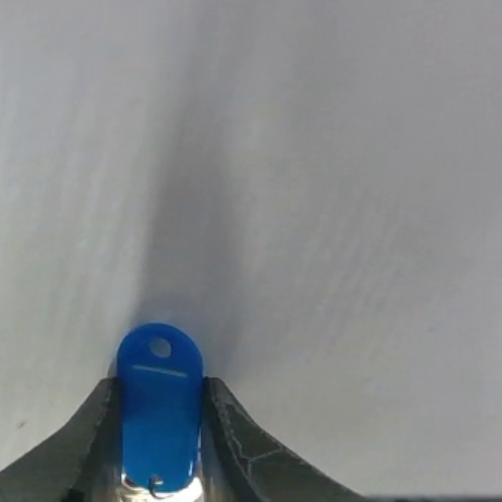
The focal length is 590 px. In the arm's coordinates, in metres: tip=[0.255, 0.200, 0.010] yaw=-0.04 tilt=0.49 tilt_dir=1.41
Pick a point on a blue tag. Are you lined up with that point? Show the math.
Blue tag: at (159, 361)
Where the gripper would land: (163, 388)
Offset right in the picture ~ -0.001 m
Offset up in the picture ~ 0.010 m
Picture right, in the arm's axes = (cos(yaw), sin(yaw)) = (cos(-0.04), sin(-0.04)) = (0.999, -0.040)
Picture up, in the arm's axes = (-sin(yaw), cos(yaw)) = (0.040, 0.999)
Move = offset right * picture right + offset up * picture up = -0.001 * (0.999, -0.040) + 0.010 * (0.040, 0.999) = (-0.001, 0.010) m
Target = tip + move = (0.255, 0.200) + (-0.001, 0.010) = (0.254, 0.210) m
Length of the move = sqrt((-0.001)**2 + 0.010**2) = 0.010 m
Lined up (within 0.02 m)? 0.010 < 0.02, so yes
